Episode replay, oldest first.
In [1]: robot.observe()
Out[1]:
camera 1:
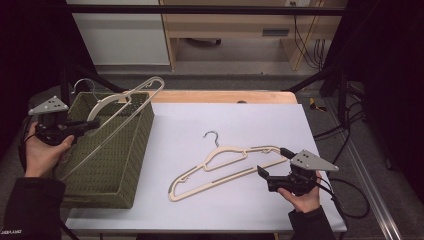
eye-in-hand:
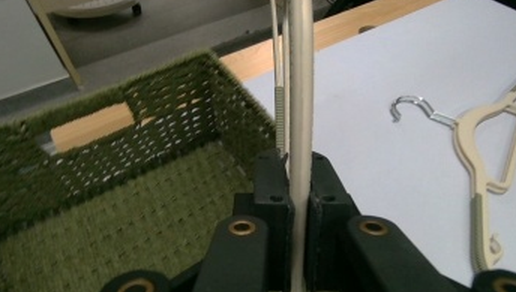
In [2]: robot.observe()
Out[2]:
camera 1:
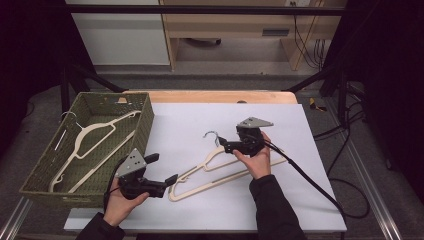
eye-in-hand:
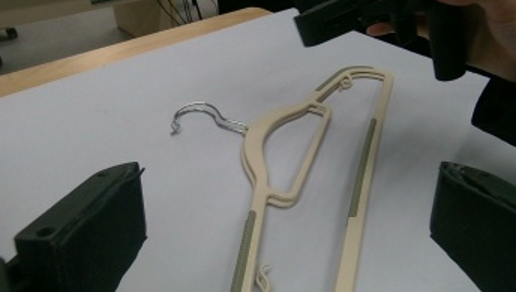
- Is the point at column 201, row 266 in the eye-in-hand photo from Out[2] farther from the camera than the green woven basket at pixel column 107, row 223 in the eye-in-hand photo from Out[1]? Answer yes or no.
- No
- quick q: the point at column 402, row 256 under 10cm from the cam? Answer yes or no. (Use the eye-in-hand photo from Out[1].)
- Yes
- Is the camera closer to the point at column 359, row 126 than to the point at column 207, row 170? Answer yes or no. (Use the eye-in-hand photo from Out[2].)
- No
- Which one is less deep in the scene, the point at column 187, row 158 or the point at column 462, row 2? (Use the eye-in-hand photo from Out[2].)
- The point at column 462, row 2
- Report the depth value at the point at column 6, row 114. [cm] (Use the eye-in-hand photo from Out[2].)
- About 33cm
